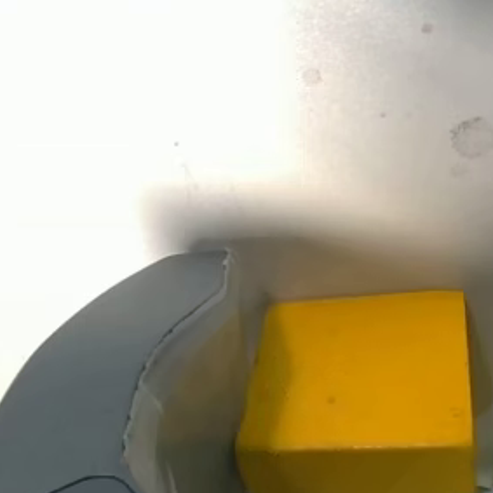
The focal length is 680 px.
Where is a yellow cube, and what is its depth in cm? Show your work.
Position in the image: (354, 434)
Endpoints: (243, 417), (471, 404)
Apparent size = √((471 - 243)² + (417 - 404)²) = 228 px
Real size ≈ 3.9 cm
Distance = focal length × real size / apparent size = 680 × 3.9 / 228 = 11.6 cm
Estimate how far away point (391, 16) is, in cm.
10.4
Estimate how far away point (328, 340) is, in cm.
13.1
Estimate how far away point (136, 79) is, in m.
0.120
